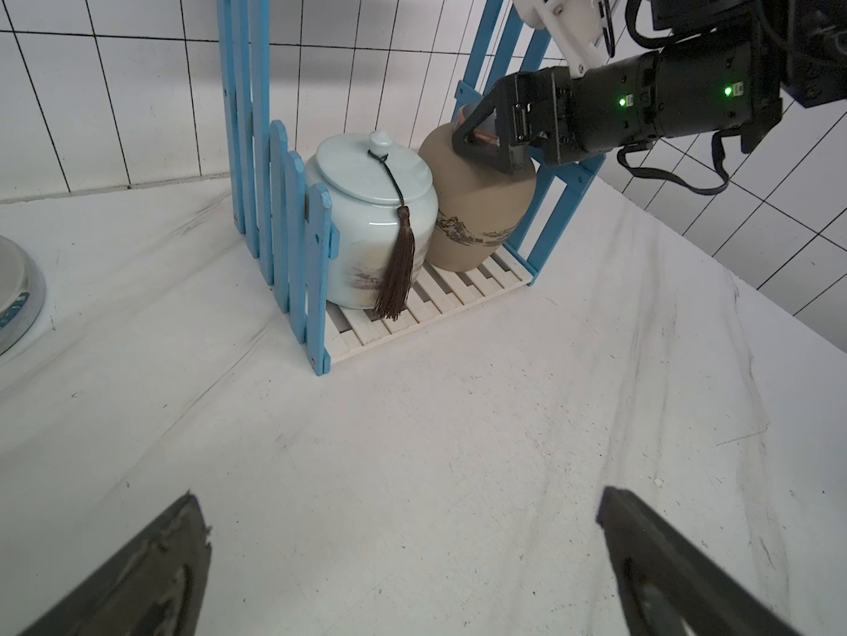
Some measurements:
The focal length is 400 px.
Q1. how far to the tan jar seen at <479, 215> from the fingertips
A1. Something like 302 millimetres.

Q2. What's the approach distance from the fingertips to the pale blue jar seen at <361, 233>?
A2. 221 millimetres in the pointing direction.

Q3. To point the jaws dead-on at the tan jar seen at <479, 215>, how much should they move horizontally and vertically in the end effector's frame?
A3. Go 80 millimetres right and 27 millimetres down.

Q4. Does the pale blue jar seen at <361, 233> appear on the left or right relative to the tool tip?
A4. Left!

